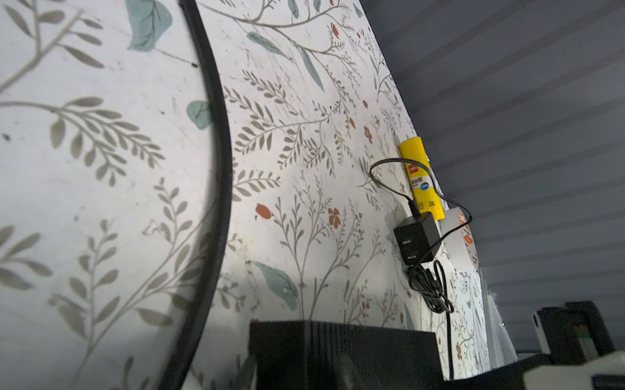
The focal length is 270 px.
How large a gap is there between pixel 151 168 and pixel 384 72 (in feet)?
1.264

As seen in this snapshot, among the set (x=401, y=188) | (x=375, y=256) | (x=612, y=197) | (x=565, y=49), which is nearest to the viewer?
(x=375, y=256)

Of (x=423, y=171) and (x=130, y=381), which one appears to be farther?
(x=423, y=171)

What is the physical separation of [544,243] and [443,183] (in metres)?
0.206

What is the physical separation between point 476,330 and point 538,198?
0.246 metres

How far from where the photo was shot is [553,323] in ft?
0.538

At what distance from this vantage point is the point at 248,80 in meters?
0.153

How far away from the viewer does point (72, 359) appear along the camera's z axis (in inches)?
2.41

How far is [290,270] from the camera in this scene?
5.27 inches

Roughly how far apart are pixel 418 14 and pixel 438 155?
0.213 meters

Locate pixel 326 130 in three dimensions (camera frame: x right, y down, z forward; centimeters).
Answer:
(0.9, -4.4, 21.1)

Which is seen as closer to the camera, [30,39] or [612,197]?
[30,39]

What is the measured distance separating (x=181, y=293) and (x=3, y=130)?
2.42 inches

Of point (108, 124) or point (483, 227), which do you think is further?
point (483, 227)

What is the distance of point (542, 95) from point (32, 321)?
567mm

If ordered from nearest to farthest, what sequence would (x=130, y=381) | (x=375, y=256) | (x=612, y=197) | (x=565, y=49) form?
1. (x=130, y=381)
2. (x=375, y=256)
3. (x=565, y=49)
4. (x=612, y=197)

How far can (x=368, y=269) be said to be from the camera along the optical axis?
0.653ft

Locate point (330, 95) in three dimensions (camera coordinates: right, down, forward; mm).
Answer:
(13, -76, 236)

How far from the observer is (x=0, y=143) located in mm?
64

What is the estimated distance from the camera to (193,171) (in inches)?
4.19

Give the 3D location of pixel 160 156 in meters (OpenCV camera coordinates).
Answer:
(-0.055, -0.013, 0.097)

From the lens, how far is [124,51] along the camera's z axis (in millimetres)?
99

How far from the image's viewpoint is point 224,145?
11.7cm
